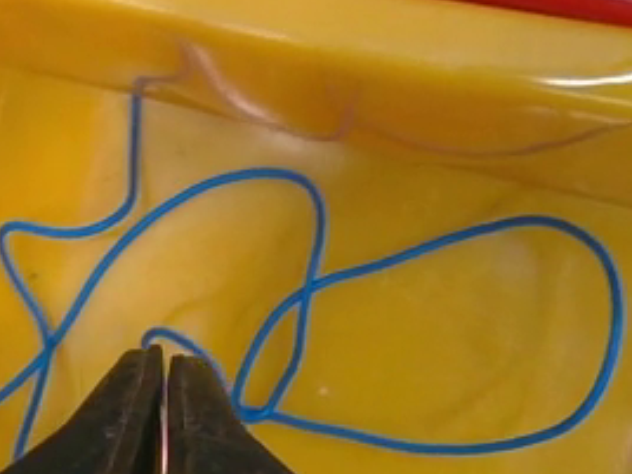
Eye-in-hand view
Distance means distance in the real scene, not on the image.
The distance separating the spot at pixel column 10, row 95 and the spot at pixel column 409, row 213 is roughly 3.3 in.
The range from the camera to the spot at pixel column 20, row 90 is 7.2 in.
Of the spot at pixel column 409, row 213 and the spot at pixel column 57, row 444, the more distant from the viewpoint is the spot at pixel column 409, row 213.
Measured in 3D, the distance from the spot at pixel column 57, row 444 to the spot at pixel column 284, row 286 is 3.5 in.
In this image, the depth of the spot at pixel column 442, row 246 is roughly 7.2 in.
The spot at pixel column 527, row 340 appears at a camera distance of 7.1 in.
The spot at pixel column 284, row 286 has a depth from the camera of 7.2 in.
